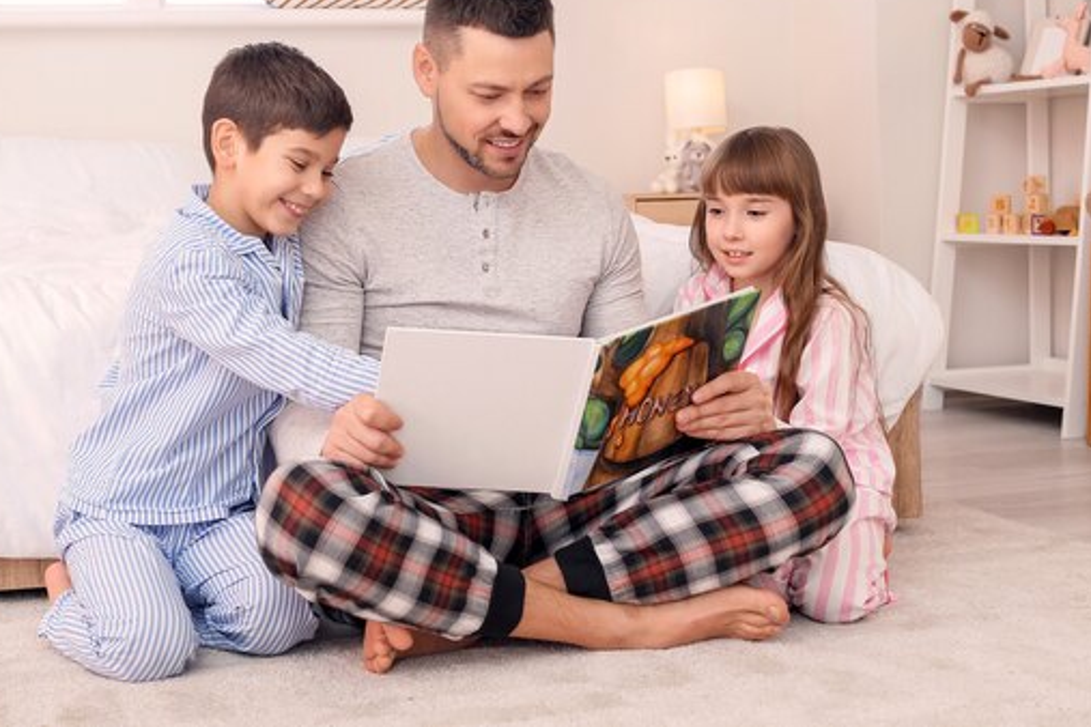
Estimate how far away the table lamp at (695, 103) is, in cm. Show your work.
Endpoints: (695, 67), (695, 135)
Physical size ≈ 19.6 cm
Size in the image = 135 - 67 = 68 px
Focal length ≈ 1580 px
Depth = focal length * physical size / size in the image = 1580 * 19.6 / 68 = 455.4 cm
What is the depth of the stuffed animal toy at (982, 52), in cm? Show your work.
Endpoints: (972, 10), (972, 96)
Physical size ≈ 22.8 cm
Size in the image = 96 - 10 = 86 px
Depth = focal length * physical size / size in the image = 1580 * 22.8 / 86 = 418.9 cm
